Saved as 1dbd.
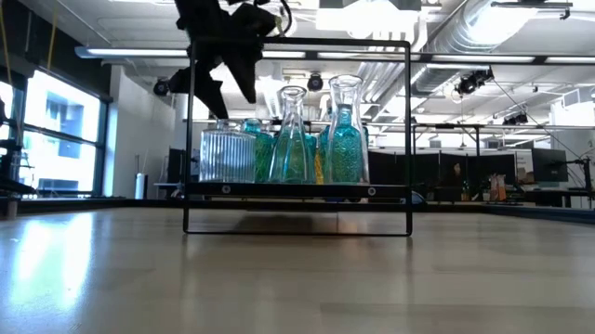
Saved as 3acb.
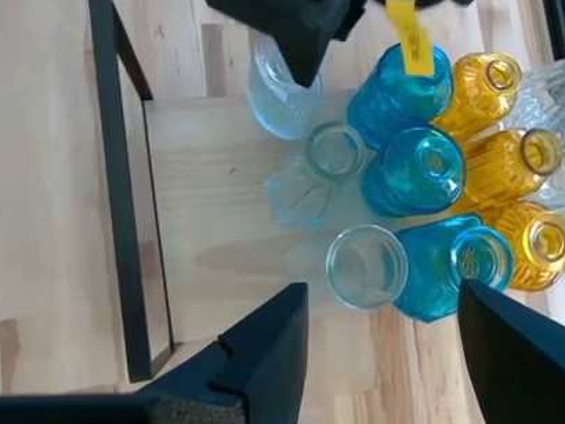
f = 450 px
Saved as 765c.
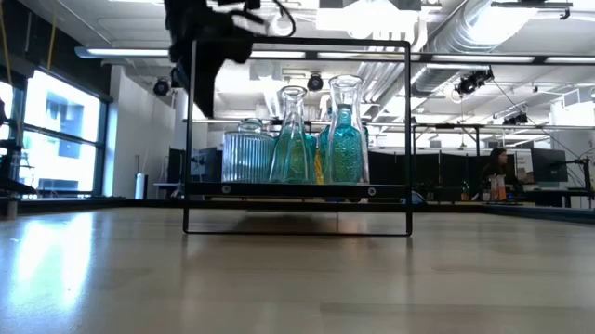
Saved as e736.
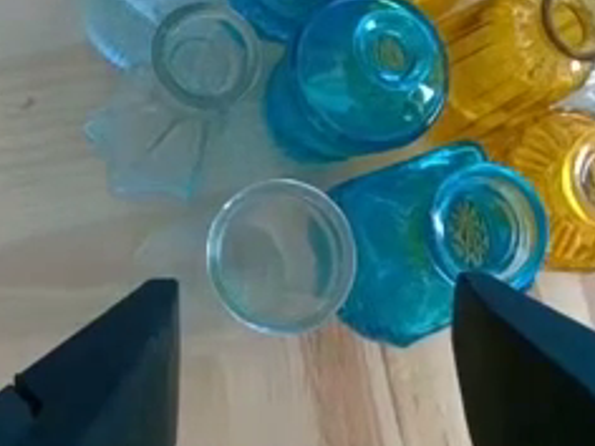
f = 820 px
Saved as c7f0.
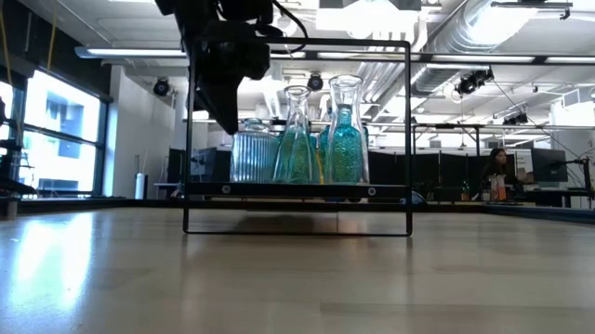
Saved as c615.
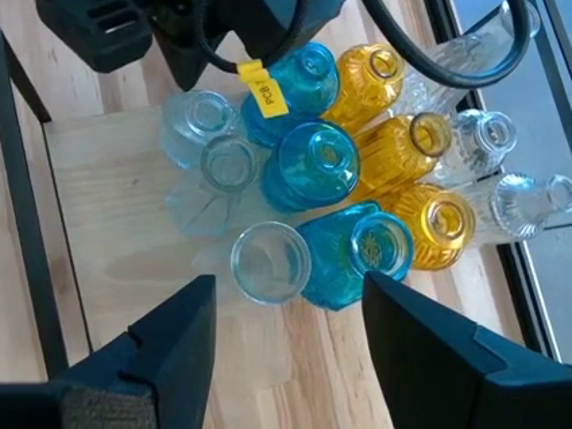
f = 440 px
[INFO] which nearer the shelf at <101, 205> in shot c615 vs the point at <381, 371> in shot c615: the point at <381, 371> in shot c615
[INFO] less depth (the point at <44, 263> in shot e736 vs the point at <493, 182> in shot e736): the point at <493, 182> in shot e736
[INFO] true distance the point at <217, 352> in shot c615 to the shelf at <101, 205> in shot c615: 0.173 metres
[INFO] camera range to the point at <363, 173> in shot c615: 0.379 metres
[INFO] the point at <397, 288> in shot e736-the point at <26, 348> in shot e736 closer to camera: the point at <397, 288> in shot e736
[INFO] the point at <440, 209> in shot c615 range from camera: 0.344 metres
